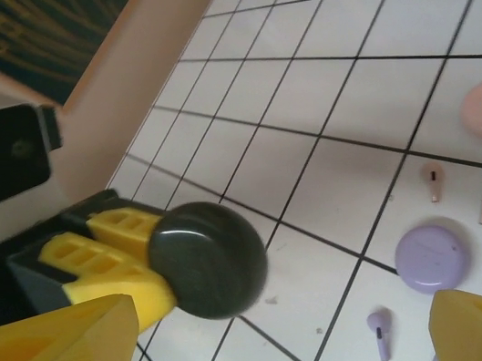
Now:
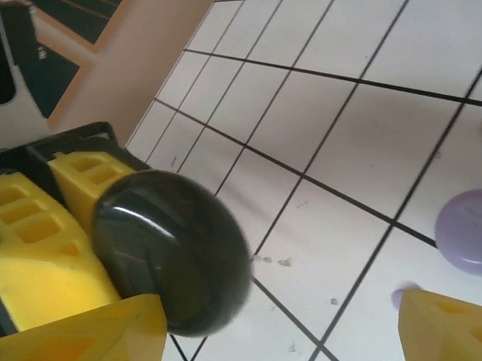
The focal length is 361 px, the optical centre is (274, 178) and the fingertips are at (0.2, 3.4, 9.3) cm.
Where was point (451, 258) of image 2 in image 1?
[410, 283]
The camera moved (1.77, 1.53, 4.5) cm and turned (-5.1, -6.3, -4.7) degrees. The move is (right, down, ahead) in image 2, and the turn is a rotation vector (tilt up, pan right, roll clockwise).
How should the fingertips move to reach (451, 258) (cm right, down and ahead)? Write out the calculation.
In image 1: (410, 283)
Lens distortion: small
Without the rotation = (410, 283) rotated by (5.1, 6.3, 4.7) degrees = (445, 266)
Shift in y = 266 - 258 = 8 px, too small to triangulate
Depth by eye ≈ 20.5 cm
Right of the camera = (x - centre x) * depth / focal length = (451 - 274) * 20.5 / 361 = 10.1 cm
Down from the camera = (y - centre y) * depth / focal length = (258 - 178) * 20.5 / 361 = 4.5 cm
From the fingertips = (right, down, depth) - fingertips = (10.1, 4.5, 20.5) - (0.2, 3.4, 9.3) = (9.9, 1.1, 11.2) cm
Between the fingers? no
